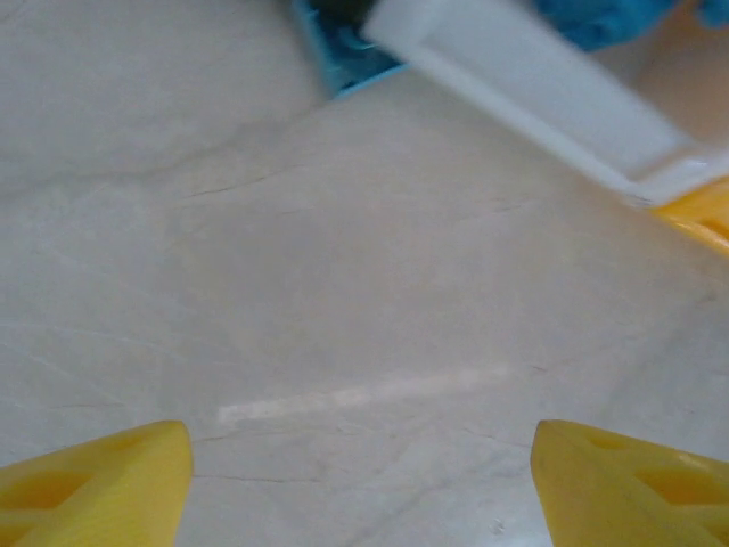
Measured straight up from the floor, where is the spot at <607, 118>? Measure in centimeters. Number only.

4.3

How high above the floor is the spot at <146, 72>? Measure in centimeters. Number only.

0.0

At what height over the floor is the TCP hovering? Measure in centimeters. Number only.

8.7

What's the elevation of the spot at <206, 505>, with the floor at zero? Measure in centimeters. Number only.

0.0

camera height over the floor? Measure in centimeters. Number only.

16.5

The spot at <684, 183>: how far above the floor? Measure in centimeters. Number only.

4.4

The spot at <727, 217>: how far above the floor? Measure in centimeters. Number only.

4.2

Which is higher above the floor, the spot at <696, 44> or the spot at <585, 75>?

spot at <585, 75>

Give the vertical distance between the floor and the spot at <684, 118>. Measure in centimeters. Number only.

3.4

